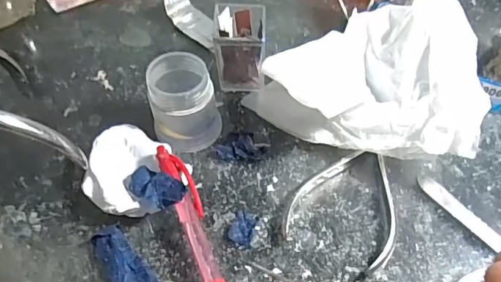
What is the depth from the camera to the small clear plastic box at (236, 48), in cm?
32.5
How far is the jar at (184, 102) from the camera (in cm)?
29.9
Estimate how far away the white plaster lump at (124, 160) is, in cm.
28.6
